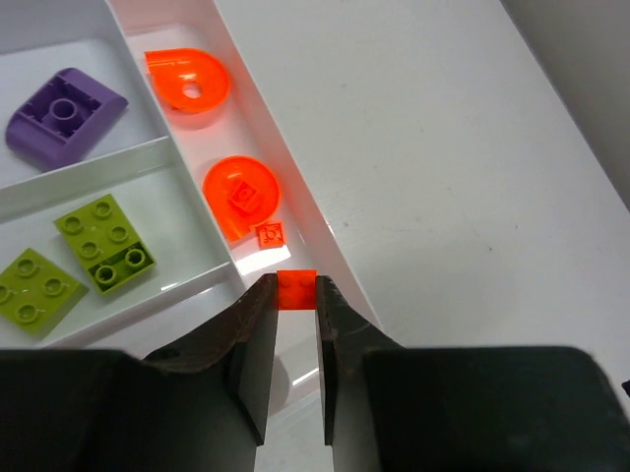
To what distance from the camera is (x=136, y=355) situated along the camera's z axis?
0.210 meters

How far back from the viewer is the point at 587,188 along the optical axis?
36.4 centimetres

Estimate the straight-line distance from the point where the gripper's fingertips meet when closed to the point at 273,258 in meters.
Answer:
0.102

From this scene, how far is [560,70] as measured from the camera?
40.7 centimetres

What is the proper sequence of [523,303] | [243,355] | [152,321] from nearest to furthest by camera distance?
[243,355] < [152,321] < [523,303]

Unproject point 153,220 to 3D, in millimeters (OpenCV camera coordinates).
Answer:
(-99, -13, 231)

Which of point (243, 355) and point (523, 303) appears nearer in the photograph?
point (243, 355)

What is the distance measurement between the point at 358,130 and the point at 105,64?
0.180 metres

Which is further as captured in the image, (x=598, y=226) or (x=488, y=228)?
(x=598, y=226)

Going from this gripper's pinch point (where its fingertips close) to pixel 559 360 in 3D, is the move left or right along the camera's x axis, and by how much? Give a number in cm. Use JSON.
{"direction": "right", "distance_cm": 2.7}

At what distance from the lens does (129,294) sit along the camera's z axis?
21.7 cm

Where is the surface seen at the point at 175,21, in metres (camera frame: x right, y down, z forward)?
(-0.099, -0.154, 0.267)

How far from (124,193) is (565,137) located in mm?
395

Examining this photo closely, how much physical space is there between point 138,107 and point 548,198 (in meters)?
0.342

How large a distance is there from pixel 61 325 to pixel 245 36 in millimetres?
235

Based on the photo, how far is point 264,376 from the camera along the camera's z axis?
106 mm

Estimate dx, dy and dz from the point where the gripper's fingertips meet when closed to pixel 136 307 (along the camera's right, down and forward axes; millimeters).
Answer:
(-84, 17, 42)

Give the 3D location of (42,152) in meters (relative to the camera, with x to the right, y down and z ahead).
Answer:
(-0.148, -0.048, 0.206)

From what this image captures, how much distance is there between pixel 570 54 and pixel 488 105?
0.444 feet

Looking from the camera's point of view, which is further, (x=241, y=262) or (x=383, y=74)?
(x=383, y=74)

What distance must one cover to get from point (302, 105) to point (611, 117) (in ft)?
1.067

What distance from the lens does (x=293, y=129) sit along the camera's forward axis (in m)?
0.283

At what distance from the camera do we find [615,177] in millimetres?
389

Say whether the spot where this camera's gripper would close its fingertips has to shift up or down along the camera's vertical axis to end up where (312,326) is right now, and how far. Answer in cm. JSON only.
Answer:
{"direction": "down", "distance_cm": 3.8}

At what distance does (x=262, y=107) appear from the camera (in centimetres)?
23.4

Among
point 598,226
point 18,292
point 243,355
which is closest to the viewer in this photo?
point 243,355

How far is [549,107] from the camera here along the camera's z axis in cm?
37.9
